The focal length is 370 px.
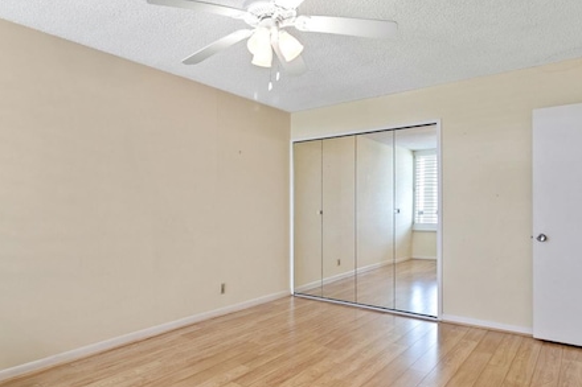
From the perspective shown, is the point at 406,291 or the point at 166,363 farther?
the point at 406,291

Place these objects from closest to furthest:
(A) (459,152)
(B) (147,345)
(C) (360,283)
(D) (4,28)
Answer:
1. (D) (4,28)
2. (B) (147,345)
3. (A) (459,152)
4. (C) (360,283)

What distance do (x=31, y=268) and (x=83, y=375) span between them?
34.8 inches

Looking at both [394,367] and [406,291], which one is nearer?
[394,367]

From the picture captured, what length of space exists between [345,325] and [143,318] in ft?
6.65

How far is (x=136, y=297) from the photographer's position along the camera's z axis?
319 cm

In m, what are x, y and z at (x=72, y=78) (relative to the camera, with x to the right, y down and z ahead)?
(-1.75, -0.91, 2.82)

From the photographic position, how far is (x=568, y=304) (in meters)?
3.47

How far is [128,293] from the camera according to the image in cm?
313

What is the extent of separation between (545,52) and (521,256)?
71.4 inches

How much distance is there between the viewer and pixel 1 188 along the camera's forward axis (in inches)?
93.7

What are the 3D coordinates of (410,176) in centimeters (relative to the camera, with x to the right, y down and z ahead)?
(137, -18, 457)

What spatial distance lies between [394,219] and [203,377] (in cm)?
303

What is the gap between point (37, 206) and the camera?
2.56 meters

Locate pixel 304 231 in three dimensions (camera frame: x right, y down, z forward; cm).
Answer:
(17, 55, 523)

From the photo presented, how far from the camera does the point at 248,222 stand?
448 centimetres

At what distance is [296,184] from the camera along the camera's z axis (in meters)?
5.24

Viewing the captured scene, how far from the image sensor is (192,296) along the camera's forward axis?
12.2 feet

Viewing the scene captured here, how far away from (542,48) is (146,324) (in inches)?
163

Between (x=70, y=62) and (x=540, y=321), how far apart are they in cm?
460

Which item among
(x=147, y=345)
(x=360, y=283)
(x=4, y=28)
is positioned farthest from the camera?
(x=360, y=283)

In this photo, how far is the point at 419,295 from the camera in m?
4.54

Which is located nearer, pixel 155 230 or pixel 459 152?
pixel 155 230
